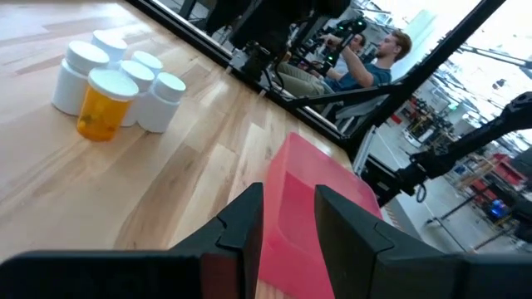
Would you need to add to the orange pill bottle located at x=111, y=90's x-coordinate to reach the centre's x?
Yes

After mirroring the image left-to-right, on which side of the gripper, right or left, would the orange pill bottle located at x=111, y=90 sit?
Right

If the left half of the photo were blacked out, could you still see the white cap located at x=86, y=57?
No

